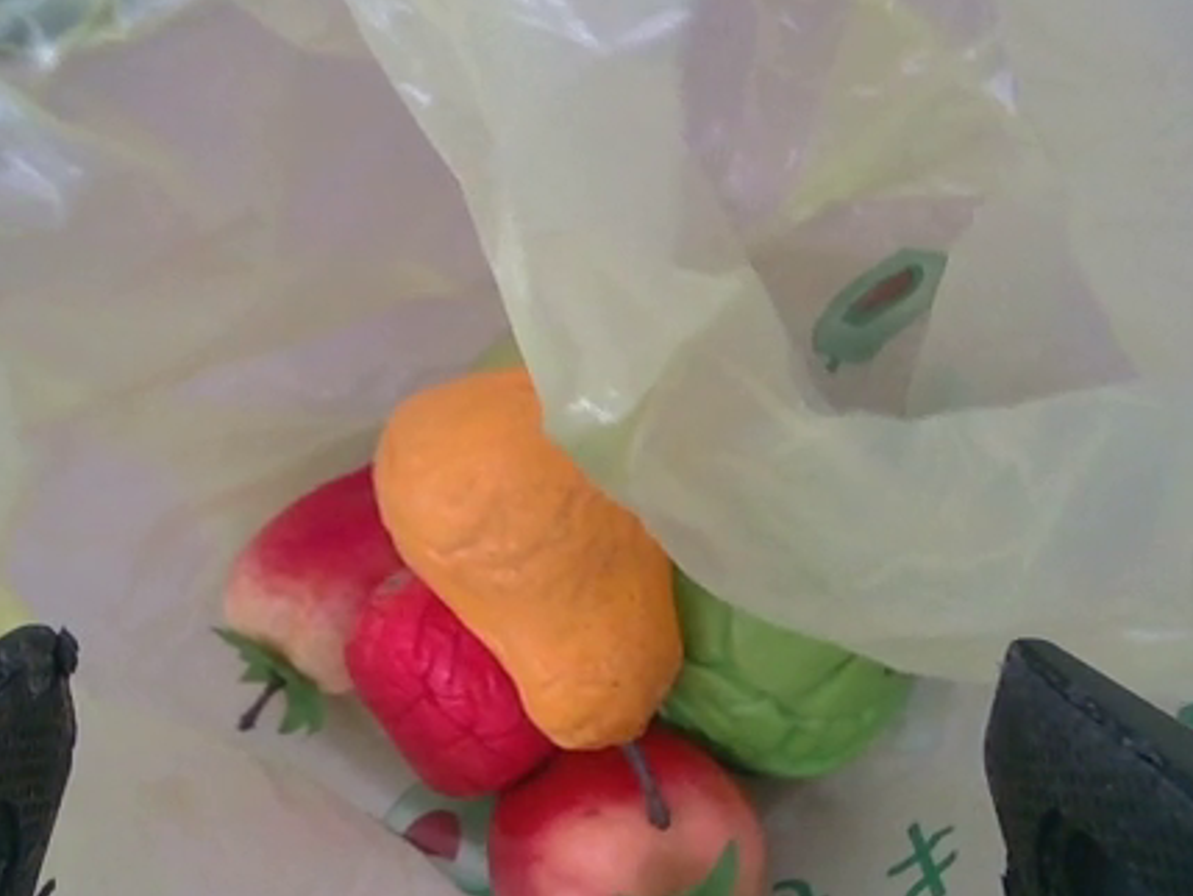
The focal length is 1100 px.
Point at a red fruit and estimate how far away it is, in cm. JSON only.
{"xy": [432, 683], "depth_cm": 25.7}
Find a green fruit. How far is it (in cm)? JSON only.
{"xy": [785, 705], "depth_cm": 23.5}
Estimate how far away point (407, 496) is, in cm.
24.0
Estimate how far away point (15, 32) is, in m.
0.188
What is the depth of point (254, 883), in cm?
30.9
